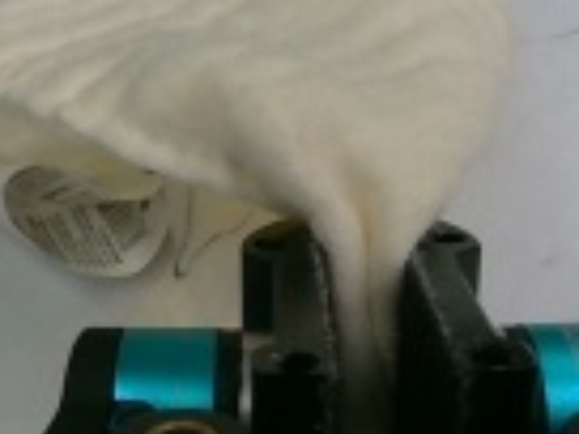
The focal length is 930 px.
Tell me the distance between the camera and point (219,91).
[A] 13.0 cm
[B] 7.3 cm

[A] 13.0 cm

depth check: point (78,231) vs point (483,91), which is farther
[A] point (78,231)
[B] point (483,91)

[A] point (78,231)

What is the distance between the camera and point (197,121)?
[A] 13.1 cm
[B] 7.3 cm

[A] 13.1 cm

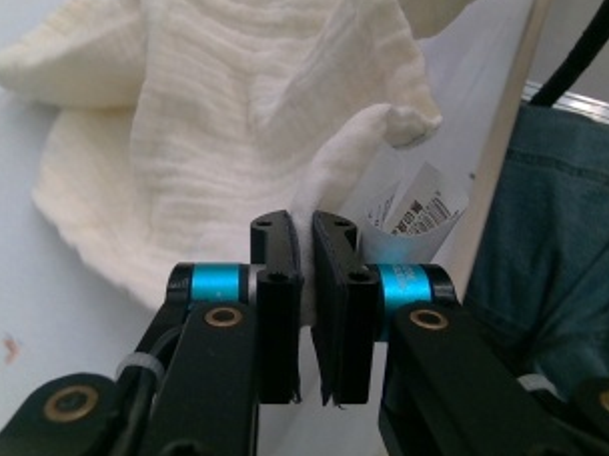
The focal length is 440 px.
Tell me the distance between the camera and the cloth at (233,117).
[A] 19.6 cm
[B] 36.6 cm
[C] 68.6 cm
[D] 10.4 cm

[A] 19.6 cm

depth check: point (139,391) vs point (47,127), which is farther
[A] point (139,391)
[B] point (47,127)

[B] point (47,127)

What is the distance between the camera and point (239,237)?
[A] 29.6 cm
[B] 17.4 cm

[B] 17.4 cm

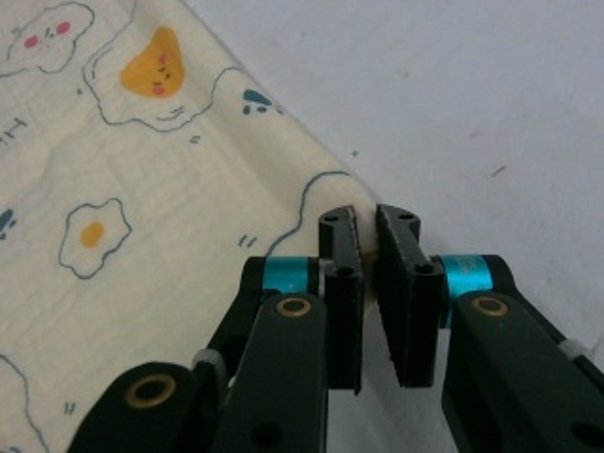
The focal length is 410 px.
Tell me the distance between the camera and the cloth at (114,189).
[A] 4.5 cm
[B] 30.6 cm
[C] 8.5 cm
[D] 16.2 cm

[D] 16.2 cm

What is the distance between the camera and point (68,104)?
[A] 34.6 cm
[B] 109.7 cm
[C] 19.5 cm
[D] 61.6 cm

[C] 19.5 cm

